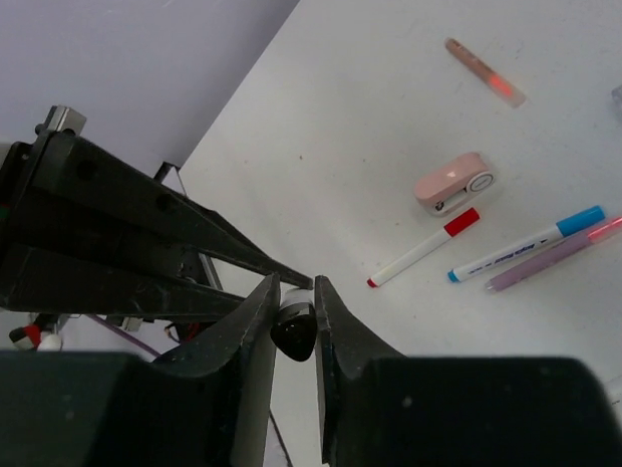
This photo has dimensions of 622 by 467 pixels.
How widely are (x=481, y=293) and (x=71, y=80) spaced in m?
0.664

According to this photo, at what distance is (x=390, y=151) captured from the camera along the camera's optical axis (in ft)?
1.416

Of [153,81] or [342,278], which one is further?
[153,81]

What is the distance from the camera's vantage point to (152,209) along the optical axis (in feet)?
0.531

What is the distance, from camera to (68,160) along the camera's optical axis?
0.450 ft

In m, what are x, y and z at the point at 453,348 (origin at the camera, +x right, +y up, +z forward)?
(0.121, -0.098, 0.328)

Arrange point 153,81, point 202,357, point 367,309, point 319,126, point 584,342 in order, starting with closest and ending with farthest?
point 202,357
point 584,342
point 367,309
point 319,126
point 153,81

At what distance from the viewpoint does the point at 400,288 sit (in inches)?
14.83

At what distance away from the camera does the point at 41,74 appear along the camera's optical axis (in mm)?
598

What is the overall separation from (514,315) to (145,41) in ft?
2.131

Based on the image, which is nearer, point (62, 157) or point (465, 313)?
point (62, 157)

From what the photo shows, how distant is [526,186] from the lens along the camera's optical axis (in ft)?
1.071

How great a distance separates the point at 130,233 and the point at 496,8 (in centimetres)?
41.2

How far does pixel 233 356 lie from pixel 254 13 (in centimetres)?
71.8

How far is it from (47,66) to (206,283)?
1.332 feet

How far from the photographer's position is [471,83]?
38.8cm

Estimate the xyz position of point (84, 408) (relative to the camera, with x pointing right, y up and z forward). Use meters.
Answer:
(-0.018, -0.014, 0.031)

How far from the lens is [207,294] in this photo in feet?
0.573

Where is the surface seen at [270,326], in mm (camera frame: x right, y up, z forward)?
(-11, -25, 103)

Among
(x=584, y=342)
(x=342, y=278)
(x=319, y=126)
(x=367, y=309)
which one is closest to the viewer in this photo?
(x=584, y=342)

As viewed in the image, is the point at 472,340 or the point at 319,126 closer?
the point at 472,340

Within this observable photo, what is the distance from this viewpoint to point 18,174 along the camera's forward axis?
143 millimetres

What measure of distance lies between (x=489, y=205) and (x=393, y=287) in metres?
0.115
